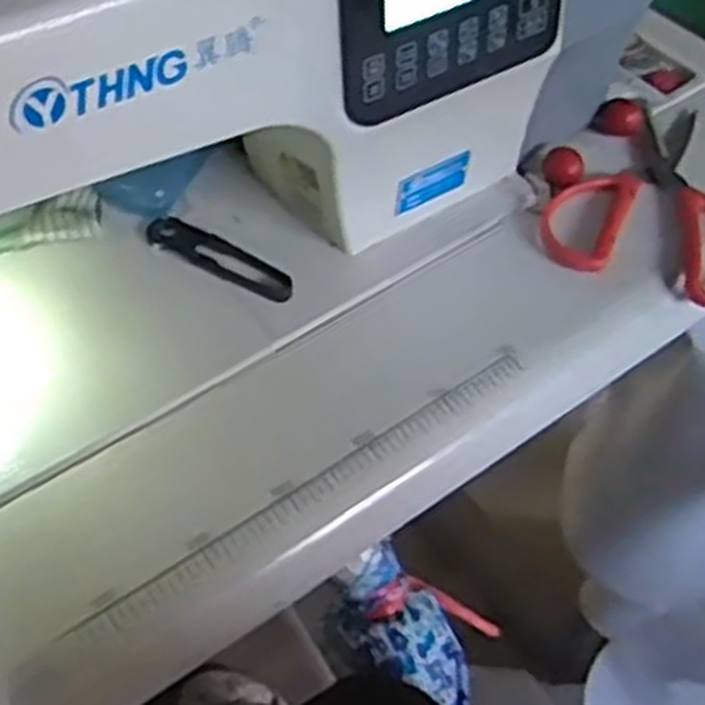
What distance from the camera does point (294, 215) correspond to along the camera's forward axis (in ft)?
2.133

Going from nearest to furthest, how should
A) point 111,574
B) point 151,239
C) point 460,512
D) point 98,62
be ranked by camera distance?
point 98,62, point 111,574, point 151,239, point 460,512

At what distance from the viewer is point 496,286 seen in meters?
0.620

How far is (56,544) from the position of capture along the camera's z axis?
1.608ft

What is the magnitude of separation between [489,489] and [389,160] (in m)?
0.767

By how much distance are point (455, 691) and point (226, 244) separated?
35.8cm

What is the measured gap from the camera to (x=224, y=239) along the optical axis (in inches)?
24.66

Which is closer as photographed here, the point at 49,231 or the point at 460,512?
the point at 49,231

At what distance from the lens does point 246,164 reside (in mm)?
678

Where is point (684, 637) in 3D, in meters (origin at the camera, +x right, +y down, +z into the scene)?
(0.265, 0.224, 0.861)

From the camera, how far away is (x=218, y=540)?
1.679 feet

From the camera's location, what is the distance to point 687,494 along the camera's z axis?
2.984ft

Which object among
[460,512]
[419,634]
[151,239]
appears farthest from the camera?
[460,512]

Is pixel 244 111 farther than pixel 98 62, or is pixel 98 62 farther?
pixel 244 111

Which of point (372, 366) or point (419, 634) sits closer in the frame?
point (372, 366)

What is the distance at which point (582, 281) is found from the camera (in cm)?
62.2

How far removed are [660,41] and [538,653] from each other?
2.570ft

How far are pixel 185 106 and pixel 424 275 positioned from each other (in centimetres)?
20.0

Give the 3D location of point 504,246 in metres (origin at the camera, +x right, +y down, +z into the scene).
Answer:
(0.094, -0.068, 0.638)

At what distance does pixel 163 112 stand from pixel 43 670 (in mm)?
257

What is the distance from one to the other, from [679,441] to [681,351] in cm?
7.7

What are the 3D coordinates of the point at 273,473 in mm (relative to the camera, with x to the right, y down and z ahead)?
(-41, 60, 533)

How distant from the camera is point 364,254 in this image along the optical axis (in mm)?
624
